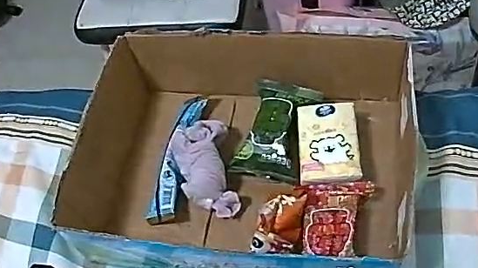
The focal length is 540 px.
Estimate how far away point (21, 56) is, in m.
1.85
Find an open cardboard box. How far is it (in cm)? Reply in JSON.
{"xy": [106, 130], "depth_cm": 59.0}
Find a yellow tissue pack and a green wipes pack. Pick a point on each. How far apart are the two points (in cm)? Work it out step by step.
Yellow tissue pack: pixel (333, 145), depth ≈ 56.3 cm
Green wipes pack: pixel (266, 139), depth ≈ 58.6 cm
Gap across the image ≈ 7.1 cm
Depth gap = 58.6 - 56.3 = 2.3 cm
Total distance = √(gap across the image² + depth gap²) = √(7.1² + 2.3²) = 7.5 cm
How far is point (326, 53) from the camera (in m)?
0.60
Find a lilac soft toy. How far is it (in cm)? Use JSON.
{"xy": [201, 164], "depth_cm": 57.7}
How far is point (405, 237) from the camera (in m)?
0.46
